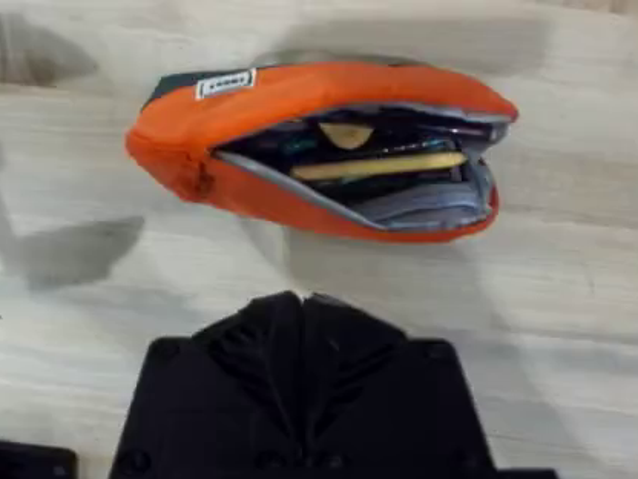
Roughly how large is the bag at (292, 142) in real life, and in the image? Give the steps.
Physical size ≈ 21.4 cm
Opposite edges: (131, 128), (481, 160)
Size in pixels = sqrt((481 - 131)^2 + (160 - 128)^2) = 351 px
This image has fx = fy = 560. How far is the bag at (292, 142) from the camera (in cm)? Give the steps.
Depth = focal length * physical size / size in pixels = 560 * 21.4 / 351 = 34.1 cm
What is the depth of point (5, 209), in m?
0.409
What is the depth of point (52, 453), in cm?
46.0
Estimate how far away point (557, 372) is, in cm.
43.6
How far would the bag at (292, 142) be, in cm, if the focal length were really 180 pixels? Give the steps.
Depth = focal length * physical size / size in pixels = 180 * 21.4 / 351 = 11.0 cm
